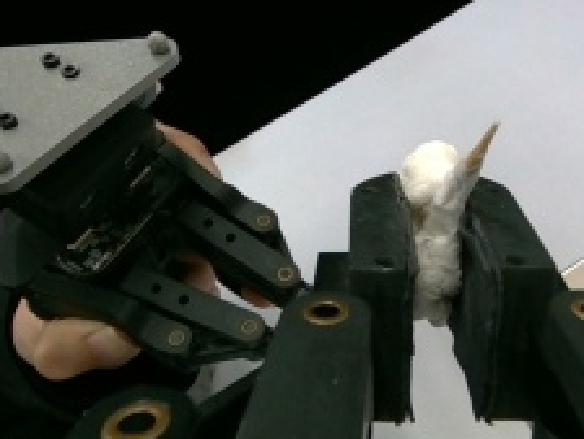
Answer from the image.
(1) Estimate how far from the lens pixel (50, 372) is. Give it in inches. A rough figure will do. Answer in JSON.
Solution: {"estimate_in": 8}
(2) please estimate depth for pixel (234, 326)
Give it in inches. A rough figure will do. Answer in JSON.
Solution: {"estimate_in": 7}
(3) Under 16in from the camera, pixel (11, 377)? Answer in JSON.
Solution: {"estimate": true}
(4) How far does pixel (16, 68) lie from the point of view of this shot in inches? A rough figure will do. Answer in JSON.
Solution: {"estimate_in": 6}
